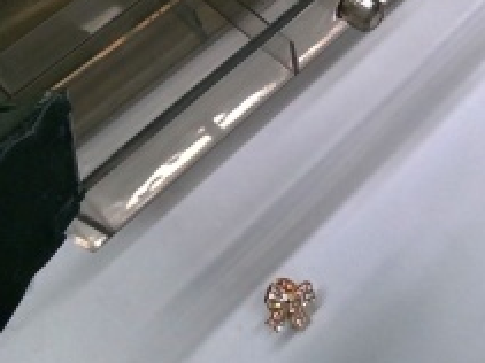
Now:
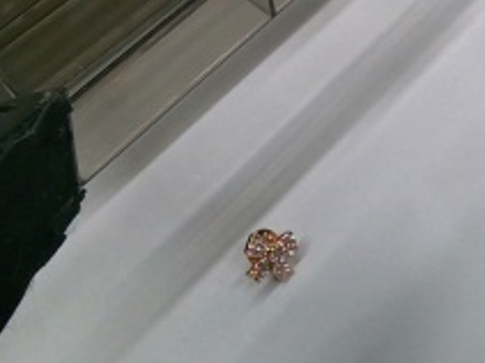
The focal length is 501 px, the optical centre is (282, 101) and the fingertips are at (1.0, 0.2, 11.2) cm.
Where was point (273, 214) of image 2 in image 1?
[291, 263]
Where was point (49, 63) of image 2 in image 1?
[79, 101]
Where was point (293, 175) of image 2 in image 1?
[311, 224]
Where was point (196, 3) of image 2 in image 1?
[229, 66]
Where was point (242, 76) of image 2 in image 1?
[263, 124]
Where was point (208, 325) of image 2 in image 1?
out of view
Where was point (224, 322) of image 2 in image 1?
out of view
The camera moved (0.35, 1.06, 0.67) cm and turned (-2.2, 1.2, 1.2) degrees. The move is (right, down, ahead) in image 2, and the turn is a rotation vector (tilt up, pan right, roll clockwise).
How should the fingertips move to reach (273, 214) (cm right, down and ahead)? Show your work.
In image 1: (291, 263)
Lens distortion: small
With the camera's turn undone = (291, 263) rotated by (2.2, -1.2, -1.2) degrees = (284, 242)
Shift in y = 242 - 214 = 28 px
Pixels from centre = 242 - 101 = 141 px
Depth = (focal length * move down - pixels from centre * move ahead) / shift = (501 * 1.06 - 141 * 0.67) / 28 = (531.06 - 94.47) / 28 = 436.59 / 28 = 15.6 cm
Right of the camera = (x - centre x) * depth / focal length = (273 - 282) * 15.6 / 501 = -0.3 cm
Down from the camera = (y - centre y) * depth / focal length = (214 - 101) * 15.6 / 501 = 3.5 cm
From the fingertips = (right, down, depth) - fingertips = (-0.3, 3.5, 15.6) - (1.0, 0.2, 11.2) = (-1.3, 3.3, 4.4) cm
Between the fingers? no
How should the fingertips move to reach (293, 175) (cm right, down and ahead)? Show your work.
In image 1: (311, 224)
Lens distortion: small
With the camera's turn undone = (311, 224) rotated by (2.2, -1.2, -1.2) degrees = (303, 203)
Shift in y = 203 - 175 = 28 px
Pixels from centre = 203 - 101 = 102 px
Depth = (focal length * move down - pixels from centre * move ahead) / shift = (501 * 1.06 - 102 * 0.67) / 28 = (531.06 - 68.34) / 28 = 462.72 / 28 = 16.5 cm
Right of the camera = (x - centre x) * depth / focal length = (293 - 282) * 16.5 / 501 = 0.4 cm
Down from the camera = (y - centre y) * depth / focal length = (175 - 101) * 16.5 / 501 = 2.4 cm
From the fingertips = (right, down, depth) - fingertips = (0.4, 2.4, 16.5) - (1.0, 0.2, 11.2) = (-0.6, 2.2, 5.3) cm
Between the fingers? no
